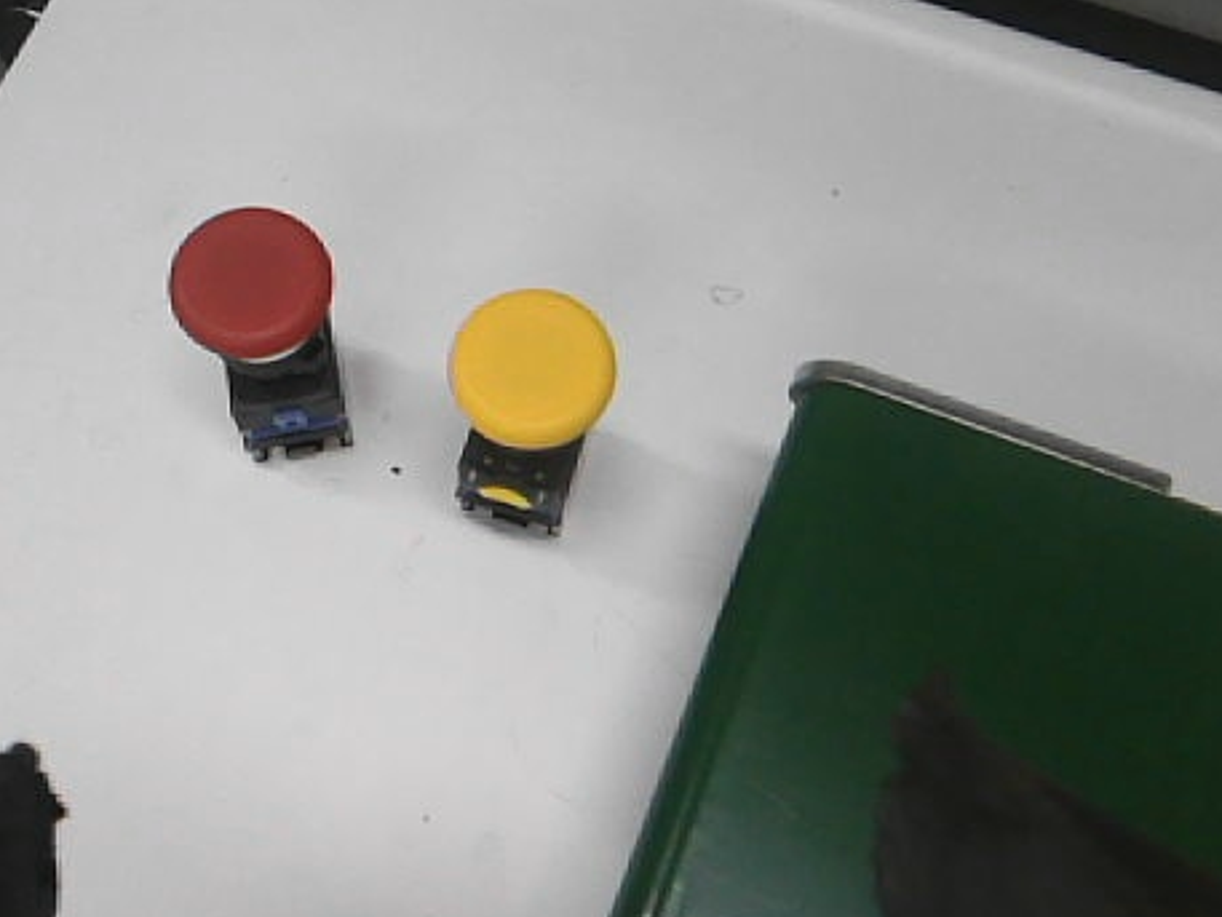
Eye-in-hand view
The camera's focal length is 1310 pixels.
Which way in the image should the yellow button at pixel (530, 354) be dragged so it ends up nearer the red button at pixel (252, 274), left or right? left
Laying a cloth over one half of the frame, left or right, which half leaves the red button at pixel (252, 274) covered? left
